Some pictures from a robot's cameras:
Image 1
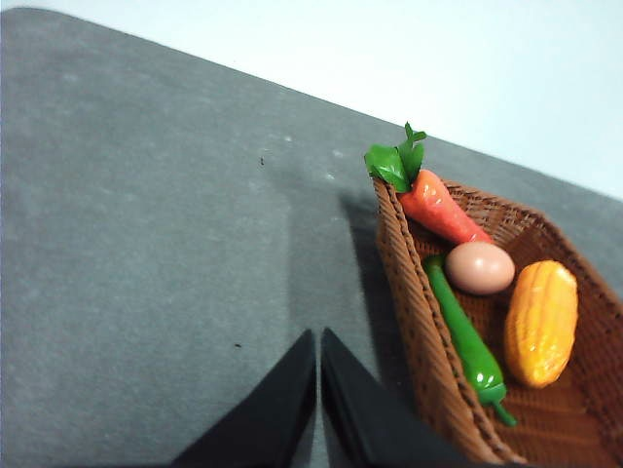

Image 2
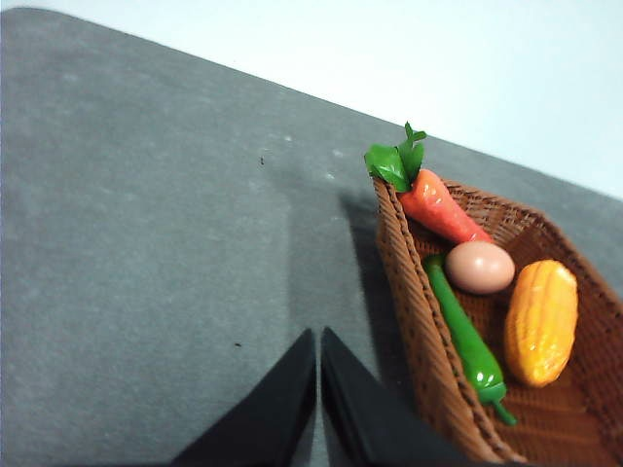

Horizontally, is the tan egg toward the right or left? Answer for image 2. Right
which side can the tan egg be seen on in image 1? Right
